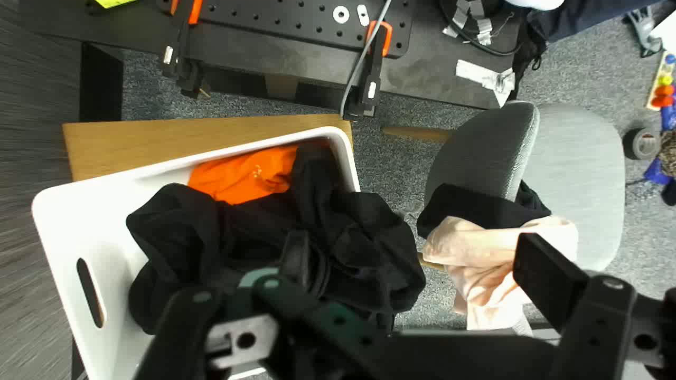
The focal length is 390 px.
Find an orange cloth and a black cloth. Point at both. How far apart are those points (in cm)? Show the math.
Orange cloth: pixel (240, 178), depth ~ 58.8 cm
Black cloth: pixel (207, 239), depth ~ 49.9 cm
Difference across the image ~ 8.4 cm
Depth difference = 58.8 - 49.9 = 8.9 cm
Total distance = sqrt(difference across the image**2 + depth difference**2) = sqrt(8.4**2 + 8.9**2) = 12.2 cm
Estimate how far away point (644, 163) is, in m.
1.51
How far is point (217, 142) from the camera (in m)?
0.60
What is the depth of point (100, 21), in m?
0.45
